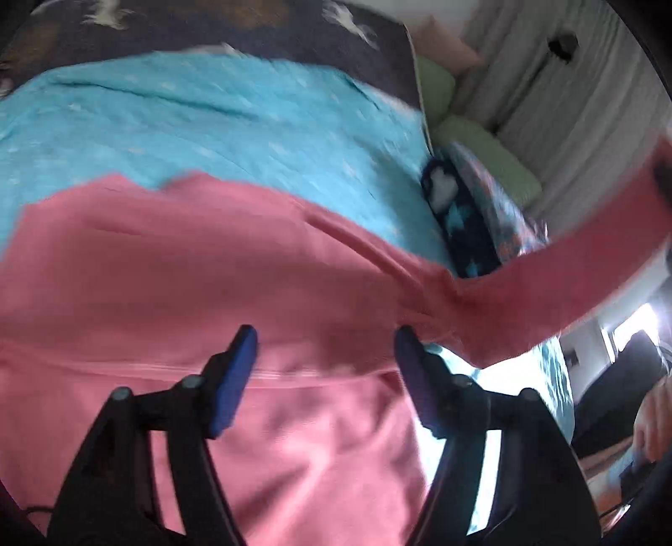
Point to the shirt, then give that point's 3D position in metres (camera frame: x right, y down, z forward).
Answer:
(219, 269), at (-0.078, 0.002, 0.176)

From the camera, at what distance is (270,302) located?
17.4 cm

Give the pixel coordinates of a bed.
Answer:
[251, 122]

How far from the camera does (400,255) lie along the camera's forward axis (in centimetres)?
24.5

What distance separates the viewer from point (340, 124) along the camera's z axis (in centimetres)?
62.1

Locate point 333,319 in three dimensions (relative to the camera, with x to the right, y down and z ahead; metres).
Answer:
(0.006, 0.038, 0.180)

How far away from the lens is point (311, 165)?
0.326 m

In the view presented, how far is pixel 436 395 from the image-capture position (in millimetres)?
69

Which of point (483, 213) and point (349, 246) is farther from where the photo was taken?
point (483, 213)

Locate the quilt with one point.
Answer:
(201, 122)

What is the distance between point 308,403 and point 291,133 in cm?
38.1

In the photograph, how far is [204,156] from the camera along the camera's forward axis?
267 millimetres

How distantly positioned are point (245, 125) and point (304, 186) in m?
0.187

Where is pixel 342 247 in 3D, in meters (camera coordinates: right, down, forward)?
(0.014, -0.016, 0.226)

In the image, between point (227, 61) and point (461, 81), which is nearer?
point (227, 61)

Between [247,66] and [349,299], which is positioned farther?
[247,66]

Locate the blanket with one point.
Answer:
(251,30)

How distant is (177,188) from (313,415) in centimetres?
22.0

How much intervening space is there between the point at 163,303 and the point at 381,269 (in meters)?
0.179

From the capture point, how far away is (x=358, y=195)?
321mm

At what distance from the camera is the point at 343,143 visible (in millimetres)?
417
